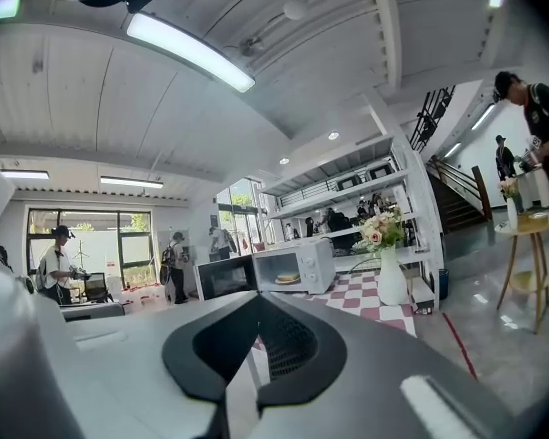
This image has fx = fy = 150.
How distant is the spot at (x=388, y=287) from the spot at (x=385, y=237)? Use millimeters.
about 177 mm

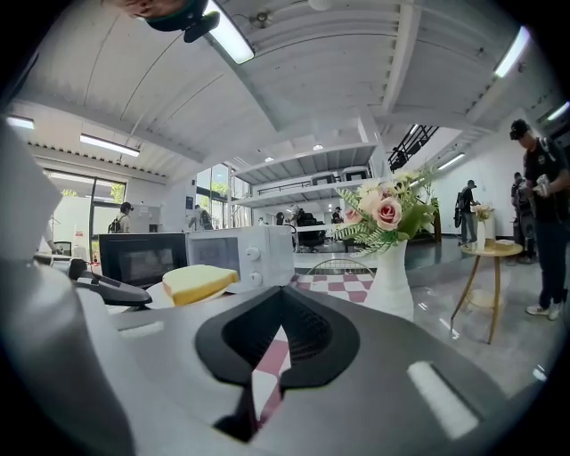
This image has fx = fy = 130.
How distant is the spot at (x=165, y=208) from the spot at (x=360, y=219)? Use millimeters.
about 4655 mm

